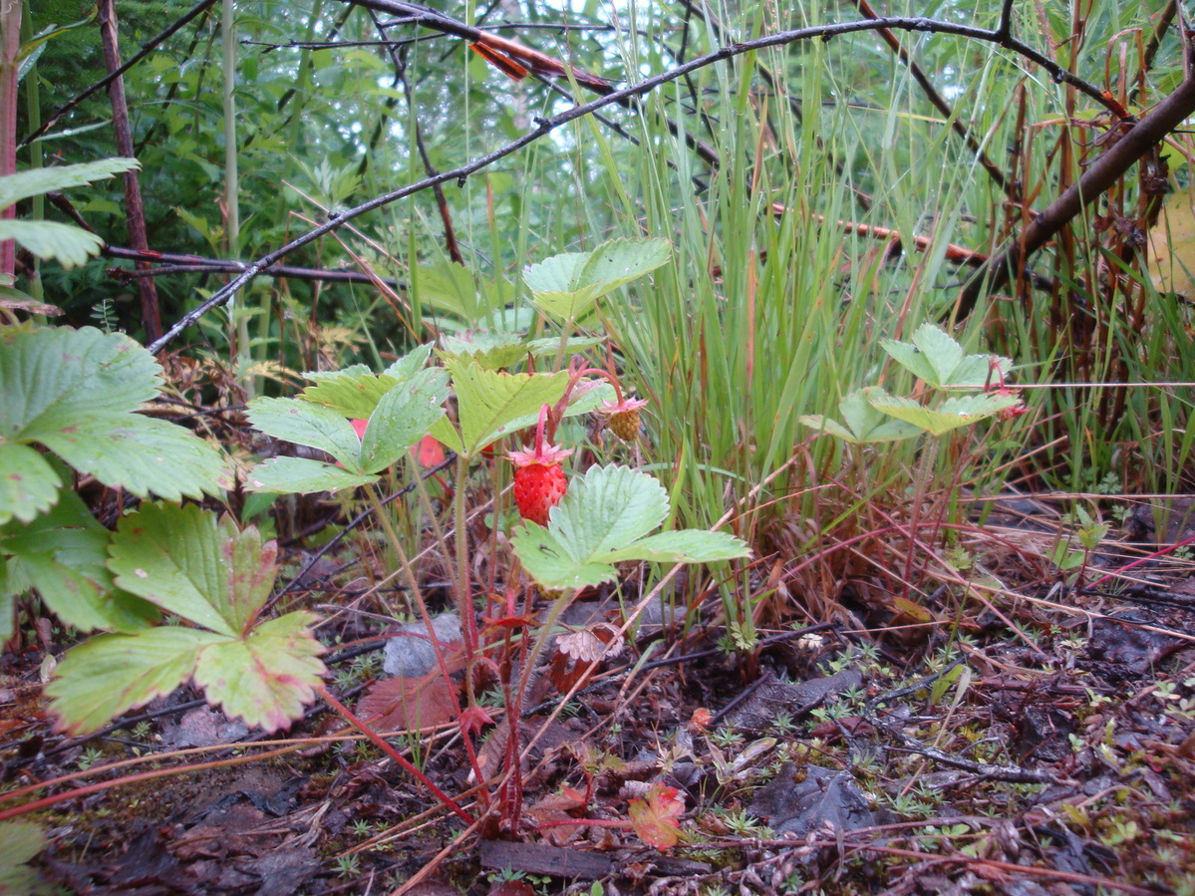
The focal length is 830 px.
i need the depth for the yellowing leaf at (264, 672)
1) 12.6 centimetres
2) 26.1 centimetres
1) 12.6 centimetres
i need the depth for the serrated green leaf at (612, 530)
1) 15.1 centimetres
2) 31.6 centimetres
1) 15.1 centimetres
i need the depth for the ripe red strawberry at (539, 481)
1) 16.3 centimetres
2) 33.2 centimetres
1) 16.3 centimetres
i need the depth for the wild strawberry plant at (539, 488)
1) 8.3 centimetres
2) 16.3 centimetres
2) 16.3 centimetres
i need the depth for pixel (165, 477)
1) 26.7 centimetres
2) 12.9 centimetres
2) 12.9 centimetres
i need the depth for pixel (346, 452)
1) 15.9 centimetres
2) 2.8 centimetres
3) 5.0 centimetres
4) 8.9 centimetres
1) 15.9 centimetres
